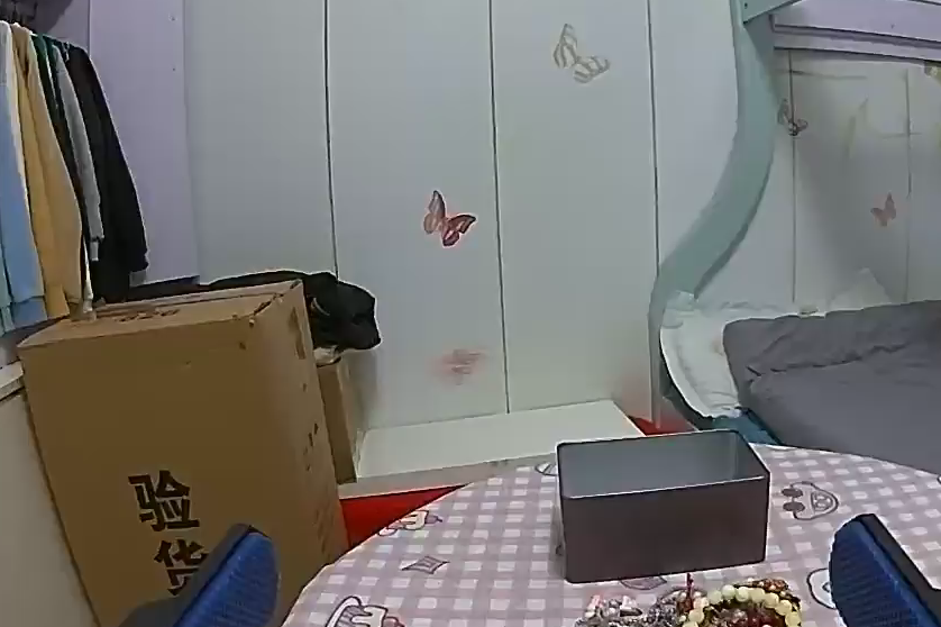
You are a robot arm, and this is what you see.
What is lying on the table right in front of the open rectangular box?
A pile of beaded jewelry
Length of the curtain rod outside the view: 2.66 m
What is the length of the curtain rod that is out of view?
The curtain rod is 2.66 m long.
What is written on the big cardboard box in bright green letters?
The large characters on the cardboard box are black, not bright green.
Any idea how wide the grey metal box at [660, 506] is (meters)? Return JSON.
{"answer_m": 0.145}
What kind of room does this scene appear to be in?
It appears to be a bedroom, with a bed on the right and clothes hanging on the left.
